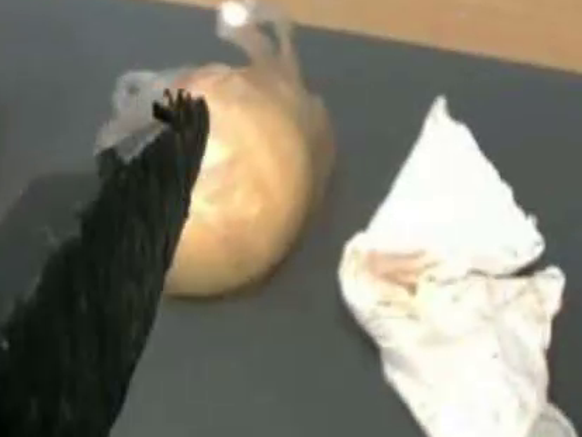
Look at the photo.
<question>For this image, determine the depth of the surface at column 570, row 318.</question>
<answer>24.2cm</answer>
<question>Would you say the surface at column 360, row 281 sits under 18cm away from the camera? Write 1 for yes and 0 for no.</question>
<answer>0</answer>
<question>What distance is the surface at column 526, row 179 from the camera at?</question>
<answer>29.0cm</answer>
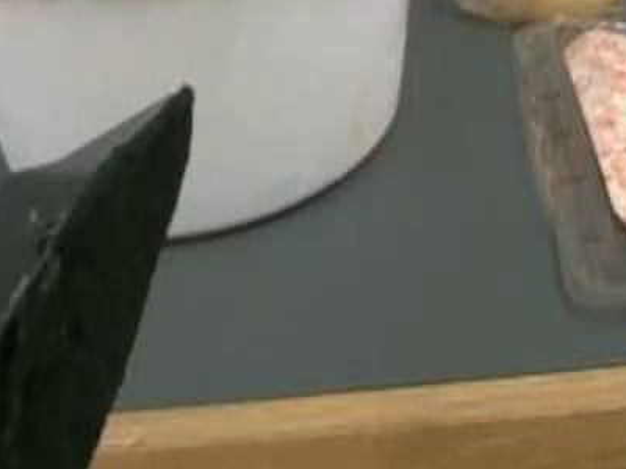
<question>For this image, determine the depth of the surface at column 515, row 366.</question>
<answer>25.3cm</answer>
<question>Would you say the surface at column 80, row 68 sits under 70cm away from the camera? Write 1 for yes and 0 for no.</question>
<answer>1</answer>
<question>What distance is the surface at column 554, row 32 from the camera at?</question>
<answer>41.3cm</answer>
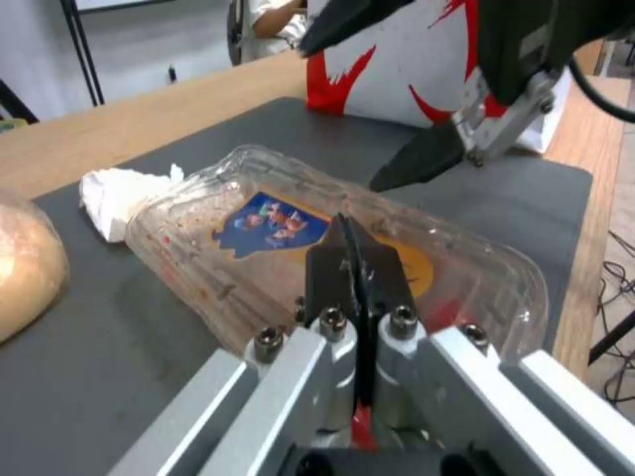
<question>For this image, determine the depth of the surface at column 20, row 402.</question>
<answer>15.2cm</answer>
<question>Would you say the surface at column 46, row 356 sits under 40cm away from the camera? Write 1 for yes and 0 for no.</question>
<answer>1</answer>
<question>What distance is the surface at column 384, row 55 from the camera at?</question>
<answer>33.7cm</answer>
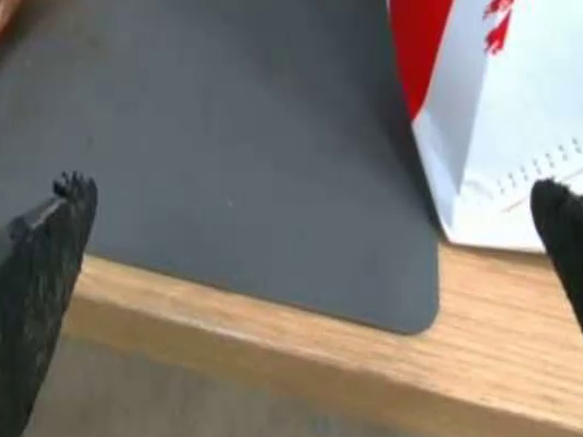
<question>For this image, determine the depth of the surface at column 106, row 368.</question>
<answer>106.4cm</answer>
<question>Would you say the surface at column 53, row 250 sits under 30cm away from the camera? Write 1 for yes and 0 for no.</question>
<answer>1</answer>
<question>What distance is the surface at column 266, row 172 from the camera at?</question>
<answer>27.1cm</answer>
